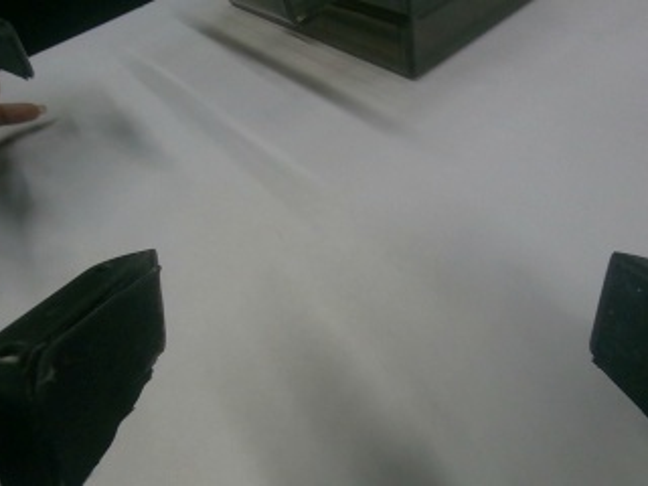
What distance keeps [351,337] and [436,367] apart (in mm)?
33

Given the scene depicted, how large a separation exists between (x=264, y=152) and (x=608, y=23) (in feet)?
0.720

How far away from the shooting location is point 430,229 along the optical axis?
0.192 m

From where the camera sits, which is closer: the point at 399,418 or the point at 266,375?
the point at 399,418

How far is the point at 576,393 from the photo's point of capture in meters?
0.139

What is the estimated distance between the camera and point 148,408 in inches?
6.66

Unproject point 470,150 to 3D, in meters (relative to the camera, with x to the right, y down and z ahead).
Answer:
(0.073, -0.046, 0.217)

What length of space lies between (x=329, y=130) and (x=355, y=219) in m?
0.072

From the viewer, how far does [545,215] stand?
0.602 ft

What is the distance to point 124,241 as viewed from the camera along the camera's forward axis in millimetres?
231

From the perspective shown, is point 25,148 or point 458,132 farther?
point 25,148

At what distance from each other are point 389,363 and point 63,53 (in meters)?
0.430

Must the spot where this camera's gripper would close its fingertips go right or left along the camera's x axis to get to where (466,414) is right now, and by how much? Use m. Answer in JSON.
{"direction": "right", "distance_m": 0.036}

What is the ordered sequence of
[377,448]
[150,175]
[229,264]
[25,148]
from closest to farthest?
1. [377,448]
2. [229,264]
3. [150,175]
4. [25,148]

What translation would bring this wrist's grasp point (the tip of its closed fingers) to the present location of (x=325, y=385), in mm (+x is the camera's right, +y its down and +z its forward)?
(-10, 45, 47)

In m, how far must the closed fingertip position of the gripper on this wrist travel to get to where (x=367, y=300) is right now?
0.067

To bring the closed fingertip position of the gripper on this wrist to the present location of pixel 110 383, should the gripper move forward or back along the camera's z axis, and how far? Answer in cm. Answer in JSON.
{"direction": "back", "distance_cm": 4.3}

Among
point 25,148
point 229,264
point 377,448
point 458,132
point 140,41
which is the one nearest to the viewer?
point 377,448

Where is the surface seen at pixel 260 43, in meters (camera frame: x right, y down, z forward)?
(-0.049, -0.154, 0.339)

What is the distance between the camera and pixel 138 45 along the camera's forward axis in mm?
387

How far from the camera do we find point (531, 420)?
0.449 feet

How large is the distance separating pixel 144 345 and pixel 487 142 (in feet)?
0.630

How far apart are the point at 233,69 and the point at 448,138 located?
17.7cm

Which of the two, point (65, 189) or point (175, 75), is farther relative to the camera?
point (175, 75)

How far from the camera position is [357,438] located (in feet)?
0.477

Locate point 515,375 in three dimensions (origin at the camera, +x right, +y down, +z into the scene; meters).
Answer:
(0.064, 0.045, 0.147)

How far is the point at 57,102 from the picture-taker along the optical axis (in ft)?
1.150
